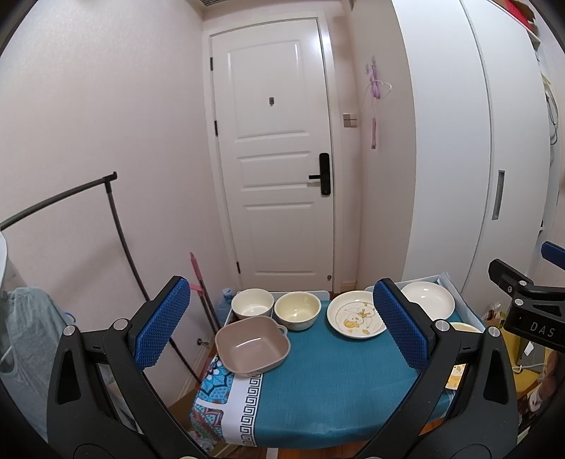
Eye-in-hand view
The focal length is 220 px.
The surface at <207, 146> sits 127 cm from the camera.
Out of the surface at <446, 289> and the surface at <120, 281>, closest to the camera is the surface at <446, 289>.
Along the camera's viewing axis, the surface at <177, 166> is 97 cm out.
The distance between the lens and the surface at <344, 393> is 34 cm.
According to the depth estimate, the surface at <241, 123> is 122 cm from the camera.
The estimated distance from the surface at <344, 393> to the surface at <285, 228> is 112 cm.
